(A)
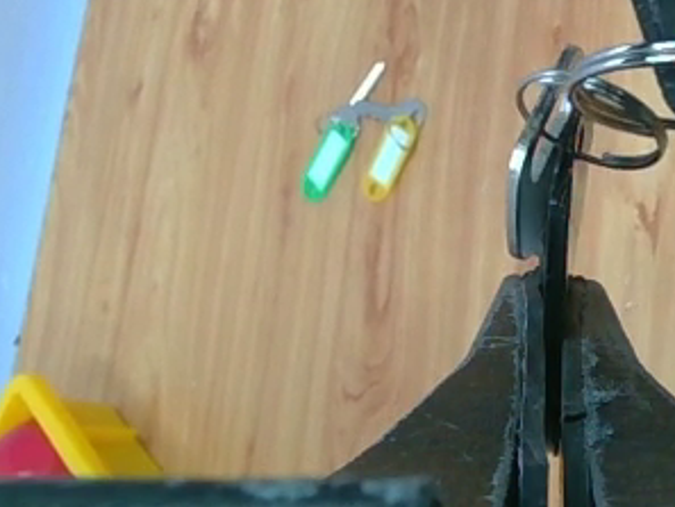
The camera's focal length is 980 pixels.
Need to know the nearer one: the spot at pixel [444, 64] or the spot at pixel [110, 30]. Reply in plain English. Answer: It looks like the spot at pixel [444, 64] is nearer.
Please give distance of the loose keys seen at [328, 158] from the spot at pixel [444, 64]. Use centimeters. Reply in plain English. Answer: Estimated: 8.8 centimetres.
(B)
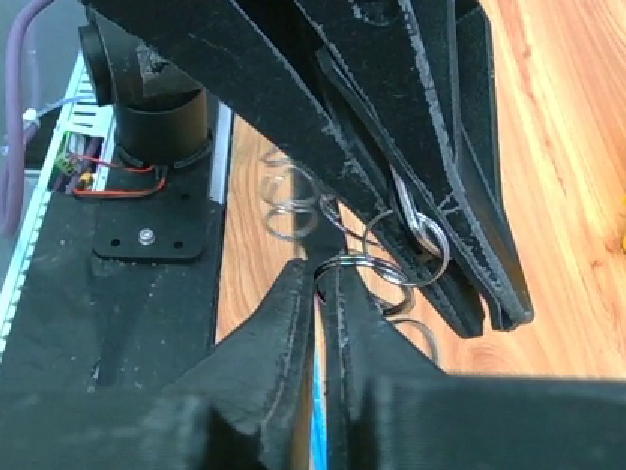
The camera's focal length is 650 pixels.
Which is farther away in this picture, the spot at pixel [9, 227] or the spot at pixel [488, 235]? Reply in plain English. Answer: It's the spot at pixel [9, 227].
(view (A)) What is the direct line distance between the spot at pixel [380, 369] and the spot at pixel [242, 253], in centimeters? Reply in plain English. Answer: Around 13.6 centimetres.
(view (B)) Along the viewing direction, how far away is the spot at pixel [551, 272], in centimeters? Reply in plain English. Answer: It's 43.9 centimetres away.
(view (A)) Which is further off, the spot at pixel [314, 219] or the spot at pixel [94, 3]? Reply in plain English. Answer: the spot at pixel [94, 3]
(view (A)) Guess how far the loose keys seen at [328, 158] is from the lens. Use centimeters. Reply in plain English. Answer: It's roughly 56.1 centimetres from the lens.
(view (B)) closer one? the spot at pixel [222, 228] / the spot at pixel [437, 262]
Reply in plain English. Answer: It looks like the spot at pixel [437, 262] is nearer.
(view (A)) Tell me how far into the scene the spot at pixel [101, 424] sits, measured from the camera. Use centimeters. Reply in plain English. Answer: Approximately 62.2 centimetres.
